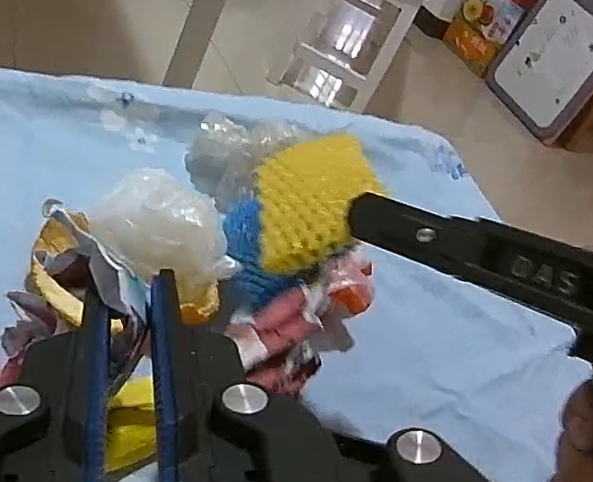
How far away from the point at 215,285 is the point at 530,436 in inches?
8.94

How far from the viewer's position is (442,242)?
0.195 metres

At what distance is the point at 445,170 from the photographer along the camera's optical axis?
50.3cm

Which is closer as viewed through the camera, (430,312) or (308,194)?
(308,194)

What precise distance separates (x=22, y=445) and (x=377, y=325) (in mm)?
281

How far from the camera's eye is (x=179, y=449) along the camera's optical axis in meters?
0.078

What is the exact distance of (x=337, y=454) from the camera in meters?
0.078

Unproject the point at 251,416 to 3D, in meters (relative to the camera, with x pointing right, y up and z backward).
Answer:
(-0.006, -0.027, -0.083)

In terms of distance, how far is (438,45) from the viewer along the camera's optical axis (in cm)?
274.8

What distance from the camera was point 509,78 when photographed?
2.544m

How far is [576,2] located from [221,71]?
5.952 ft

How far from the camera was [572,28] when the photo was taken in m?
2.281

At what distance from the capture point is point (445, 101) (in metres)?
2.222

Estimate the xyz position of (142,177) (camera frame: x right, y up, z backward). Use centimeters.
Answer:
(-7.0, 2.9, -25.1)

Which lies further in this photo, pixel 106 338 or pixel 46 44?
pixel 46 44

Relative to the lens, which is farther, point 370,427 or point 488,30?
point 488,30

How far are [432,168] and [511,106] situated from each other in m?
2.330

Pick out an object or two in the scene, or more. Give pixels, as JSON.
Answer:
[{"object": "crumpled wrapper", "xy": [77, 275]}]
